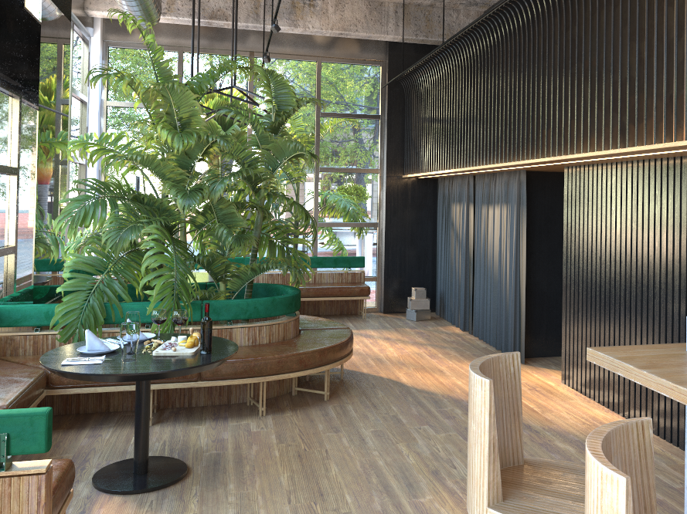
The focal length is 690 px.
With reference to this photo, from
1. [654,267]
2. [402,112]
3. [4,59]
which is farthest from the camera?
[402,112]

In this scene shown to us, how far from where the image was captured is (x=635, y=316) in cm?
514

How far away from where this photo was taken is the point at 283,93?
6.50 metres

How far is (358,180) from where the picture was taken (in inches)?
405

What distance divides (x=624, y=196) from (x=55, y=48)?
4.87 meters

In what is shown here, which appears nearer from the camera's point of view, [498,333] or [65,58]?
[65,58]

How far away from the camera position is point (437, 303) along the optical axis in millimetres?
10085

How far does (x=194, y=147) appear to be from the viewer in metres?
6.11

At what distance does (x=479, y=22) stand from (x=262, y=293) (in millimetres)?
3452

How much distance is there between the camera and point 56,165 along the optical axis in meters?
6.19

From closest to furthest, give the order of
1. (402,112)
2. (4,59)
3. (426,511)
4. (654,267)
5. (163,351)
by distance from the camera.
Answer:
(426,511), (163,351), (654,267), (4,59), (402,112)

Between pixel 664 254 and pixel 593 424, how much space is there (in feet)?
4.66

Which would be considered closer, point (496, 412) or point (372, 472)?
point (496, 412)

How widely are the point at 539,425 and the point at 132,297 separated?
3.92 meters

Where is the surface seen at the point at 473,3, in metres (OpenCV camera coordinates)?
(1.78, -3.51, 9.11)

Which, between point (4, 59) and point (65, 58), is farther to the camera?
point (65, 58)

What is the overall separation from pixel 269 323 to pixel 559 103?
301cm

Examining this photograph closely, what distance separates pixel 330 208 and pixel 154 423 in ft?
17.5

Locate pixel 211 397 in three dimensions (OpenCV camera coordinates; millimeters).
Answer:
(-1048, 1117, 5833)

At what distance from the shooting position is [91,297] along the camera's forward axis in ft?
18.2

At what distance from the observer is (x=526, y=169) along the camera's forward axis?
6860mm

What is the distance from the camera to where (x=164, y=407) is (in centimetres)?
578

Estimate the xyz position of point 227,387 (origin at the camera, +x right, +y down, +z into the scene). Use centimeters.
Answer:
(-93, 105, 586)
